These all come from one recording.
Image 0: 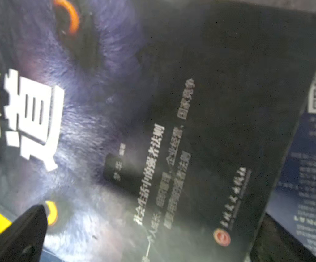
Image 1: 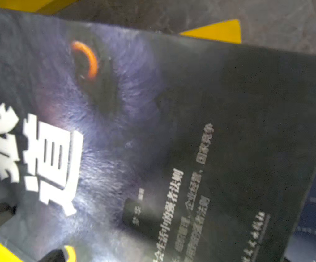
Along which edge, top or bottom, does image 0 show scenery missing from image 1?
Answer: Bottom
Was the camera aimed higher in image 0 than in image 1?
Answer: No
